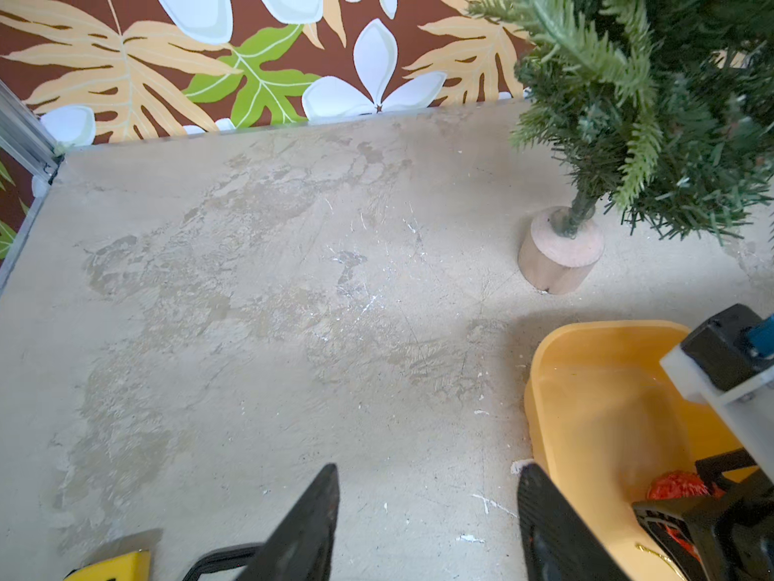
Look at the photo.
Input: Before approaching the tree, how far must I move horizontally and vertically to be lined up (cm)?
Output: right by 12.0, up by 9.4
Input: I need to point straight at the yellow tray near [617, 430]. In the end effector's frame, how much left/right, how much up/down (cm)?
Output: right by 16.6, down by 14.6
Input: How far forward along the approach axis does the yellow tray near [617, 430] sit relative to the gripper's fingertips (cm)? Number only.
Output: 15.1
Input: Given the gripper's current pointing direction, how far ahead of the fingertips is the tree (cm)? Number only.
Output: 11.4
